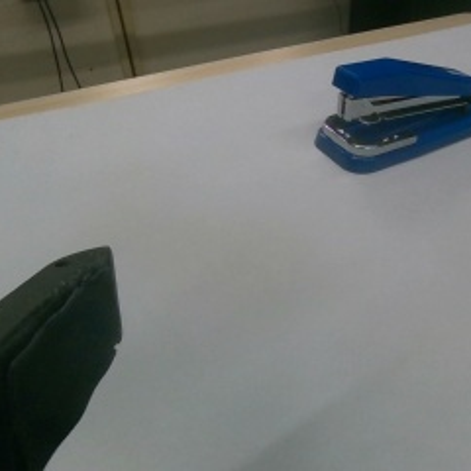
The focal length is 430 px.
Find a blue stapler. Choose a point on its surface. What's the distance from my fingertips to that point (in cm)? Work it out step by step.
Where the fingertips would meet: at (309, 264), depth ≈ 11.4 cm
Blue stapler: at (413, 106), depth ≈ 28.8 cm
Ahead = object depth - fingertip depth = 28.8 - 11.4 = 17.4 cm
Right of the fingertips ≈ 8.5 cm
Down from the fingertips ≈ -9.5 cm
Total distance = √(ahead² + right² + down²) = √(17.4² + 8.5² + (-9.5)²) = 21.6 cm
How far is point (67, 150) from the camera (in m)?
0.30
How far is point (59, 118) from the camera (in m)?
0.34
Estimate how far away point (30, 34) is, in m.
1.18
